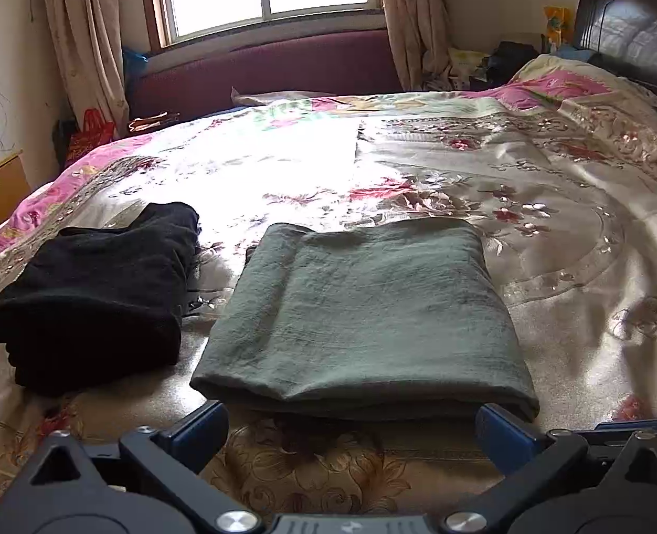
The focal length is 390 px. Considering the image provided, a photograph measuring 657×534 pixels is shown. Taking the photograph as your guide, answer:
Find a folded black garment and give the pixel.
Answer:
(90, 296)

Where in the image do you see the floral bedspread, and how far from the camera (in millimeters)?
(583, 243), 364 millimeters

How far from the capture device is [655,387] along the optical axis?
199 mm

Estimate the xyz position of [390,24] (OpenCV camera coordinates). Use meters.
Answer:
(0.330, -1.415, 1.939)

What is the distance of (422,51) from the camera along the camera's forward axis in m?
2.054

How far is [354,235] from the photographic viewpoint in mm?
350

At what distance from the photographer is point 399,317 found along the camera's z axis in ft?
0.822

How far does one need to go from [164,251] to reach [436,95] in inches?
44.41

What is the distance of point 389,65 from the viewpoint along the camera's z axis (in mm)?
2073

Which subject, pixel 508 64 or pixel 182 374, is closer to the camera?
pixel 182 374

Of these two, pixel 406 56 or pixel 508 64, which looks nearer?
pixel 508 64

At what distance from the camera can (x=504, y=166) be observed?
0.616 m

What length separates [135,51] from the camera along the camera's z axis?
2045 millimetres

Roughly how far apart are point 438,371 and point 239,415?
11.4 cm

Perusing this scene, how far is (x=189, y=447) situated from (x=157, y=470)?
34mm

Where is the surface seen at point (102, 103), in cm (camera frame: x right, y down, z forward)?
(-137.5, -103.1, 195.2)

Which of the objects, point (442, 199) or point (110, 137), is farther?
point (110, 137)

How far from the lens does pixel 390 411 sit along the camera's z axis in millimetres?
190

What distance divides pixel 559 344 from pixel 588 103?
2.816ft

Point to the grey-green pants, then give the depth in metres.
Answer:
(363, 318), 0.255 metres
